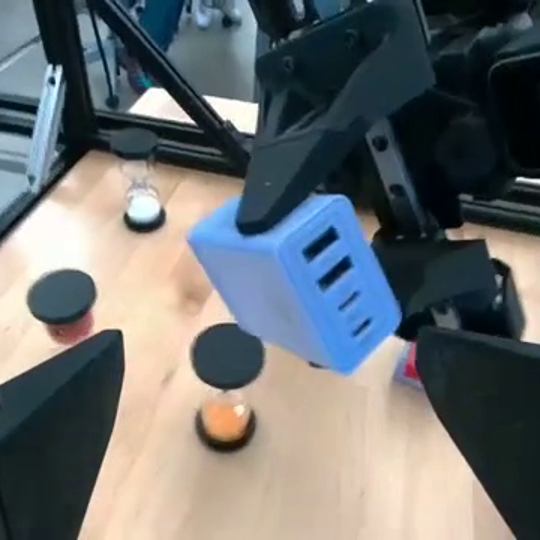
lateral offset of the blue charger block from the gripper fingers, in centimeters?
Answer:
right by 0.7
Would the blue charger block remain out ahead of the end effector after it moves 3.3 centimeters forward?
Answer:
No
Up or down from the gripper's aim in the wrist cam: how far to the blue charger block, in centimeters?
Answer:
up by 0.9
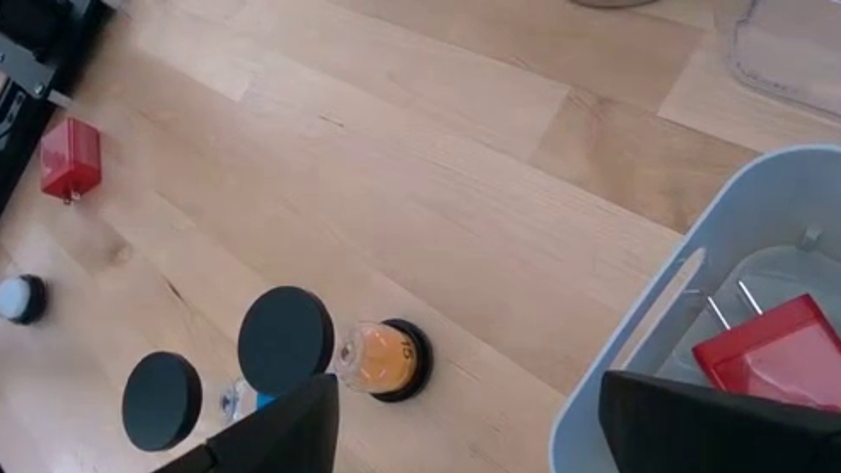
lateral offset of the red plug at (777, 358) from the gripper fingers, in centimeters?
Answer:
right by 11.9
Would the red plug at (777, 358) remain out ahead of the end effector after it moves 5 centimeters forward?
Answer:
Yes
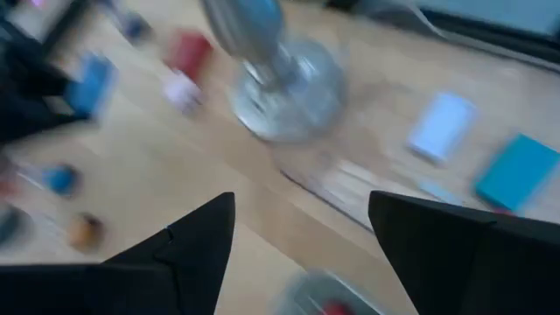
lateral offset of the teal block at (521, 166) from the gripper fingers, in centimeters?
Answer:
right by 19.4
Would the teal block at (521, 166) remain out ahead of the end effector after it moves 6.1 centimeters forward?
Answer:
Yes
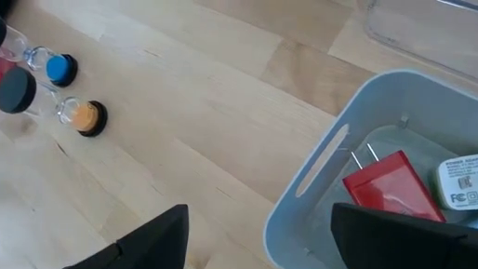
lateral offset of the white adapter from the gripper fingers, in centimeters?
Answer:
right by 13.1
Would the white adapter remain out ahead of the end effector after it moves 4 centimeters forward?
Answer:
Yes
